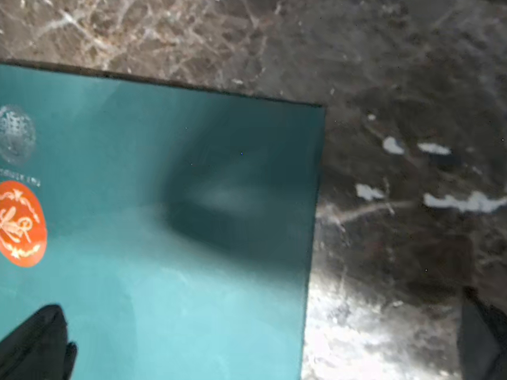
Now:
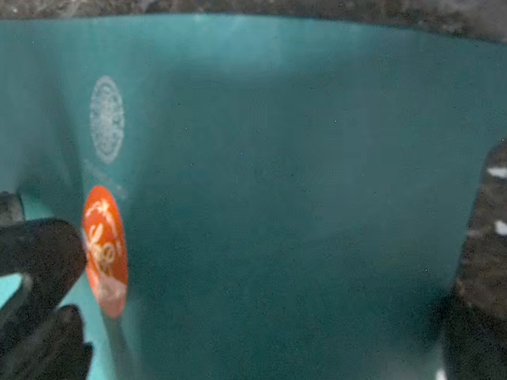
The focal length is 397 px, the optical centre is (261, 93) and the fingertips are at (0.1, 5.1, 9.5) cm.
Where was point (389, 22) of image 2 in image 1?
[333, 1]
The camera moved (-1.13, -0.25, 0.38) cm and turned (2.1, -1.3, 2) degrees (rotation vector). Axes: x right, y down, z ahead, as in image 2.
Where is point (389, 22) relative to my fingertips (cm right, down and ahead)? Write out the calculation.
In image 1: (333, 1)
Lens distortion: small
Corrected for the turn = (333, 1) rotated by (-2.1, 1.3, -2) degrees = (339, 13)
Shift in x = 339 − 389 = -50 px
Pixels from centre = 339 − 261 = 78 px
Depth = (focal length × move right − pixels from centre × move ahead) ÷ shift = (397 × (-1.13) − 78 × 0.38) ÷ (-50) = (-448.61 − 29.64) ÷ (-50) = -478.25 ÷ (-50) = 9.6 cm
Right of the camera = (x − centre x) × depth ÷ focal length = (389 − 261) × 9.6 ÷ 397 = 3.1 cm
Down from the camera = (y − centre y) × depth ÷ focal length = (22 − 93) × 9.6 ÷ 397 = -1.7 cm
Offset = (right, down, depth) − fingertips = (3.1, -1.7, 9.6) − (0.1, 5.1, 9.5) = (3.0, -6.8, 0.1) cm
Between the fingers? no
